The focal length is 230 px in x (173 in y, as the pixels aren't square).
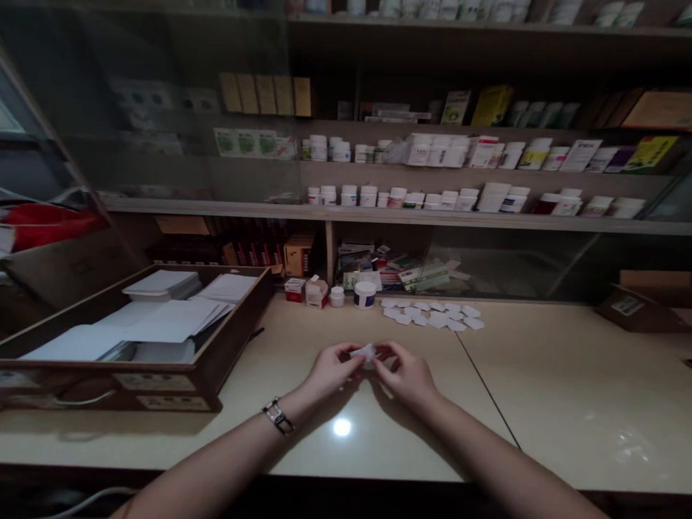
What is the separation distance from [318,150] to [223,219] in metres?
0.396

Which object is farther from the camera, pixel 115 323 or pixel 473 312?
pixel 473 312

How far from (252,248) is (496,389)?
2.343 ft

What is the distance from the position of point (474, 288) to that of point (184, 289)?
77.3cm

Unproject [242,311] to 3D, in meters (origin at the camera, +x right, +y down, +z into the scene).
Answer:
(-0.195, 0.130, 0.442)

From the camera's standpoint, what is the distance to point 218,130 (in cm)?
49.9

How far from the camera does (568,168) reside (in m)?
0.504

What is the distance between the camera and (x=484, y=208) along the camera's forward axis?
505mm

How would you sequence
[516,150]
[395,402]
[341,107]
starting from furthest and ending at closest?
[341,107] > [516,150] > [395,402]

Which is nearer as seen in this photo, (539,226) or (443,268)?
(539,226)

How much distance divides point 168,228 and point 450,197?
73.2 cm

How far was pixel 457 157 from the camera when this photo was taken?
1.494 ft

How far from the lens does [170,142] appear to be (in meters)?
0.525

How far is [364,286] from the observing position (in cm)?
55.4

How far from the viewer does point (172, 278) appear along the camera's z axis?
1.821ft

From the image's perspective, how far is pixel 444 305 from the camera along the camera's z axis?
0.600m

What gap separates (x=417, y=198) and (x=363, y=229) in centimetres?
50.2

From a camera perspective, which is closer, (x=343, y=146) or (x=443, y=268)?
(x=343, y=146)

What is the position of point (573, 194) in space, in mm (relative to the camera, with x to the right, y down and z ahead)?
(488, -186, 472)

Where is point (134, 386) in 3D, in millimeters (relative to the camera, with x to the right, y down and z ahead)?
(-276, 220, 309)

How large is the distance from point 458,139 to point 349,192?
258mm

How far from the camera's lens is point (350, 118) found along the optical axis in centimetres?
57.1

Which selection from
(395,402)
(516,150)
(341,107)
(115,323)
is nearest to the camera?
(395,402)
